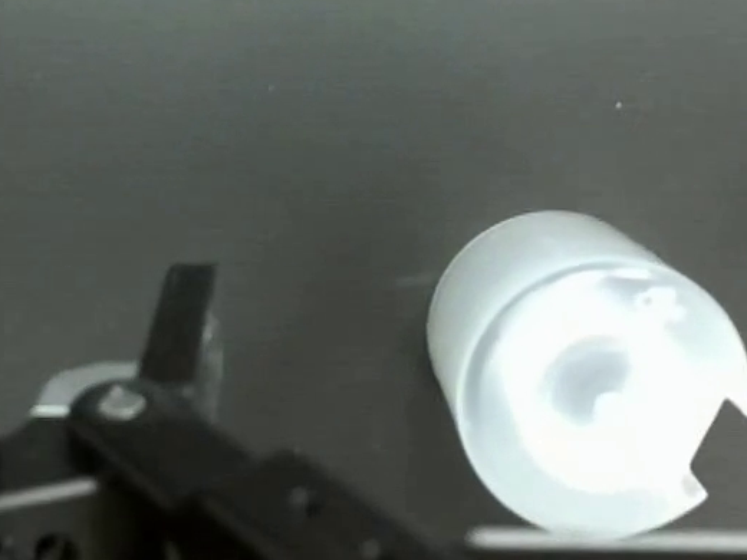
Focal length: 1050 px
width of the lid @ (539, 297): 0.067 metres
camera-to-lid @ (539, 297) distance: 0.212 metres
